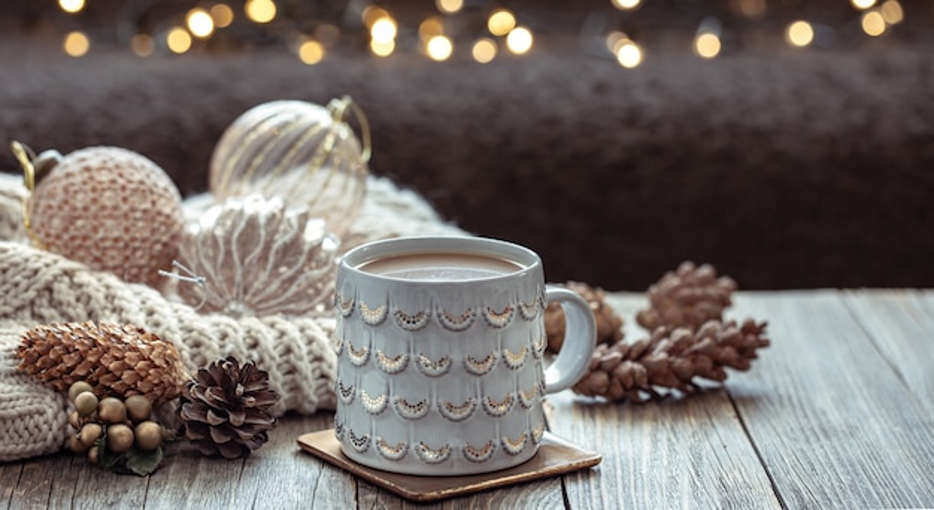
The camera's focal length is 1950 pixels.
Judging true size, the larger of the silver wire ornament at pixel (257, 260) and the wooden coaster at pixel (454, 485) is the wooden coaster.
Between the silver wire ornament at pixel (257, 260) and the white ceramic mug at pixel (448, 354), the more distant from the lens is the silver wire ornament.
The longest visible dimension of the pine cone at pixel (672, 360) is 96mm.
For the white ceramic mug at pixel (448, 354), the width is 108mm.
